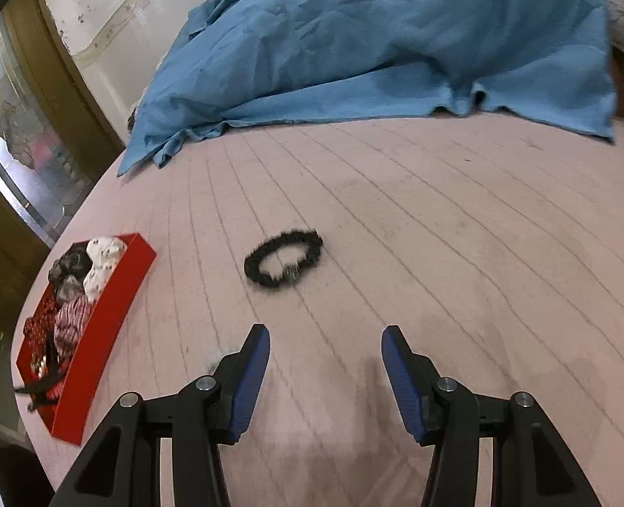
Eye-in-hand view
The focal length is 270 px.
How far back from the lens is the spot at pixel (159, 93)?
approx. 46.8 centimeters
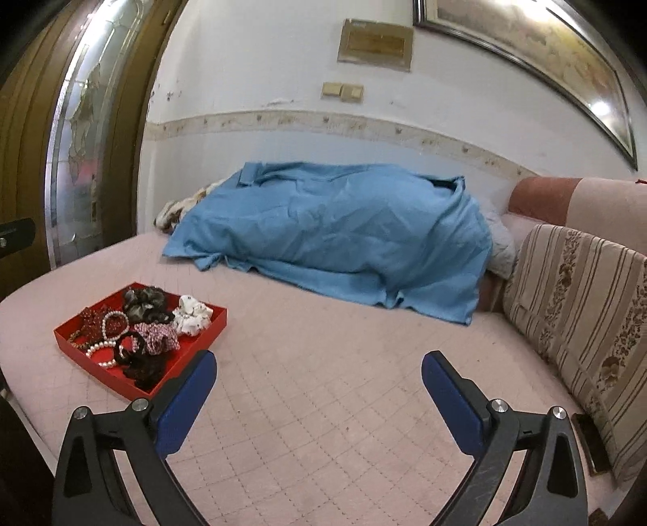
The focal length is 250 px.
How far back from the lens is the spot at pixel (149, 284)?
approx. 50.3 centimeters
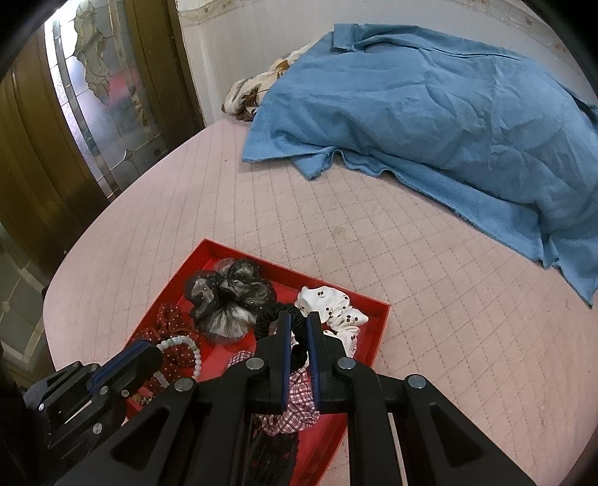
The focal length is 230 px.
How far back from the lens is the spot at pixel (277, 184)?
approx. 40.1 centimeters
